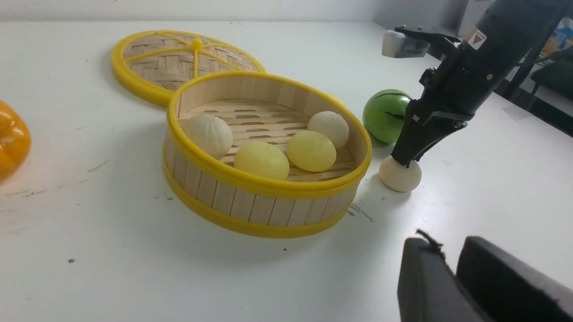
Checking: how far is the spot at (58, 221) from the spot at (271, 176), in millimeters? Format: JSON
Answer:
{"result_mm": 185}
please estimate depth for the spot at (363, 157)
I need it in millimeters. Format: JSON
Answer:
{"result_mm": 439}
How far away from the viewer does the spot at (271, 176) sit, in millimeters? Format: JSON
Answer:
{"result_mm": 381}
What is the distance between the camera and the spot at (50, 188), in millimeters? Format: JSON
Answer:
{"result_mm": 367}
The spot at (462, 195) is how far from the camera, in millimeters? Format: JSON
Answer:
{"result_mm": 536}
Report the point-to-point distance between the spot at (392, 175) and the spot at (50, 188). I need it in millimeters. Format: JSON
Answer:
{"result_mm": 362}
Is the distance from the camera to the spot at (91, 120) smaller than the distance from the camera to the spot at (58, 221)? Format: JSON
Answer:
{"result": false}
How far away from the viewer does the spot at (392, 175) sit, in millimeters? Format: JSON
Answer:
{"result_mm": 489}
